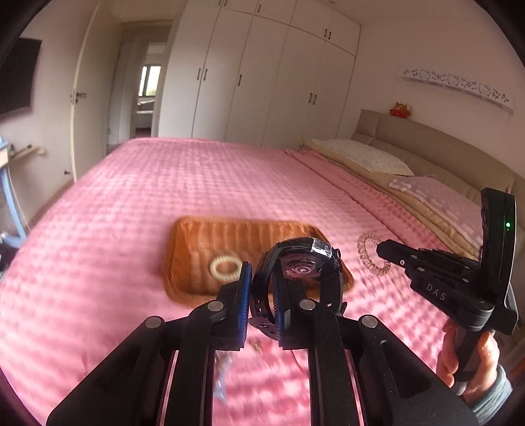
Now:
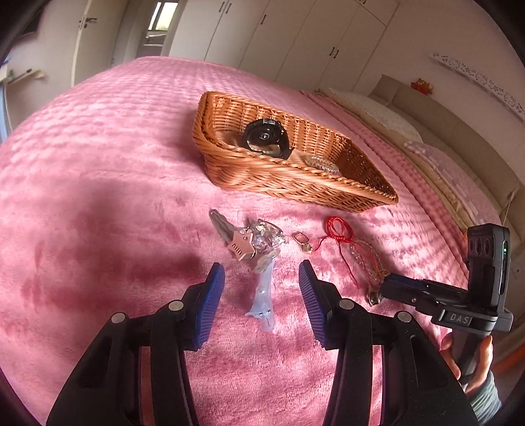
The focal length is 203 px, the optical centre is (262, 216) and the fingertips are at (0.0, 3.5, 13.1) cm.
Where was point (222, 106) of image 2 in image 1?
[192, 229]
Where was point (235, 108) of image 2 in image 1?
[203, 229]
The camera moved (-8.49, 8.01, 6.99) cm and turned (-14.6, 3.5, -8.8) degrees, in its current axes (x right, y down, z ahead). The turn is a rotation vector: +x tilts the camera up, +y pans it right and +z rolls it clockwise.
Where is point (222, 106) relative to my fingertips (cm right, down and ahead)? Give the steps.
In image 1: (192, 229)
Lens distortion: too large to triangulate
Estimated depth ~ 27.1 cm
Right of the camera ~ -6.1 cm
Down from the camera ~ -16.8 cm
From the fingertips = (right, down, depth) - fingertips = (-6.1, -16.8, 27.1) - (0.0, 3.5, 13.1) = (-6.1, -20.3, 14.0) cm
Between the fingers? no
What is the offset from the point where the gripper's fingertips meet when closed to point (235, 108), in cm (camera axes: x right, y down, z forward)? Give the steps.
In image 1: (203, 229)
Lens distortion: too large to triangulate
Estimated depth ~ 28.0 cm
Right of the camera ~ -4.2 cm
Down from the camera ~ -16.9 cm
From the fingertips = (right, down, depth) - fingertips = (-4.2, -16.9, 28.0) - (0.0, 3.5, 13.1) = (-4.2, -20.4, 14.9) cm
Between the fingers? no
